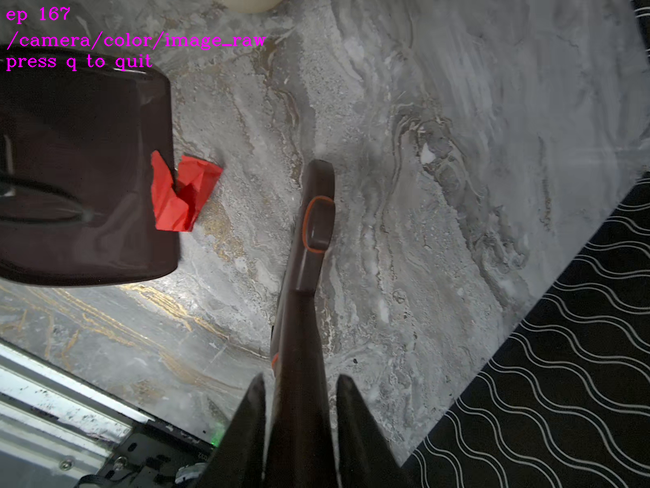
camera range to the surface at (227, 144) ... 24 cm
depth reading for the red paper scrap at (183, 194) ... 24 cm
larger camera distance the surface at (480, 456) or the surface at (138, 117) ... The surface at (480, 456)
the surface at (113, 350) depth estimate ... 25 cm
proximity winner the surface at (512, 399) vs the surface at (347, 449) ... The surface at (347, 449)
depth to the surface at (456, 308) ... 39 cm
